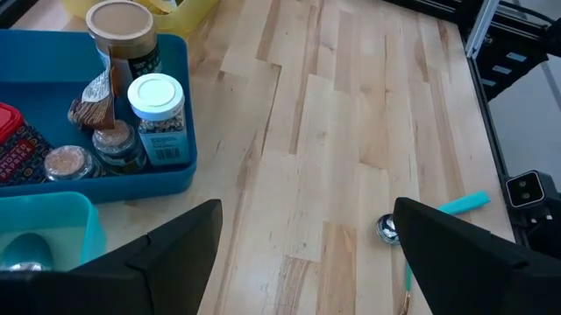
If you stretched a string from the point at [250, 270] straight to the point at [473, 173], how long would it be? Reply in plain English.
Looks like 364 mm.
Range to the point at [110, 124]? Reply in plain English.
I'd estimate 266 mm.
Report the depth value at the point at [473, 173]. Reply in plain English.
428 mm, roughly.
What's the distance from my viewpoint to the point at [266, 80]? Reply in plain English.
Roughly 427 mm from the viewpoint.
What's the camera depth reading for the point at [287, 207]? Reply in plain English.
About 337 mm.
Find the distance between the point at [250, 270] and the camera. Reply in plain English.
It's about 295 mm away.
How far is the point at [392, 294] from me, looking through this camera? Reply in plain English.
The camera is 315 mm from the point at [392, 294].
